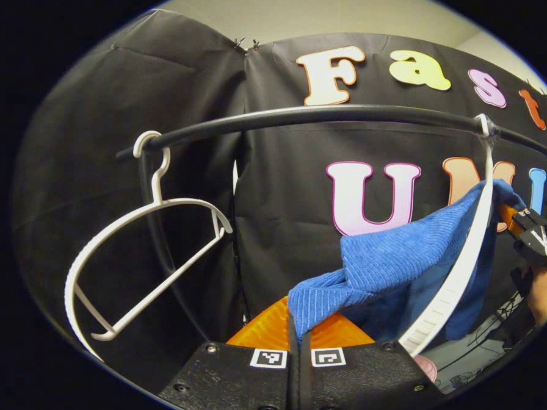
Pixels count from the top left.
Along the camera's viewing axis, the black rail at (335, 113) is 5.1 in out.
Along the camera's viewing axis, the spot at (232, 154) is 25.8 in out.
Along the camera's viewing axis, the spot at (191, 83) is 17.0 in out.
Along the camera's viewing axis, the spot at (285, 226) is 26.8 in out.
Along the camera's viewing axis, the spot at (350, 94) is 21.4 in out.
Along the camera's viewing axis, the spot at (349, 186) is 22.9 in out.
